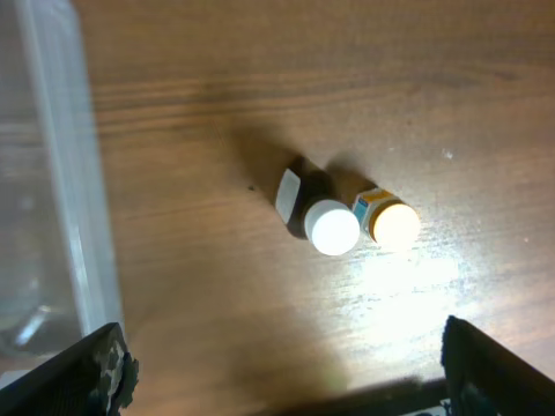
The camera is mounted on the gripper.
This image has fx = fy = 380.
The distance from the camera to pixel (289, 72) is 29.9 centimetres.
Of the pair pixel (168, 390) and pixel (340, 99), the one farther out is pixel (168, 390).
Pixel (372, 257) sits 36.0 centimetres from the camera.
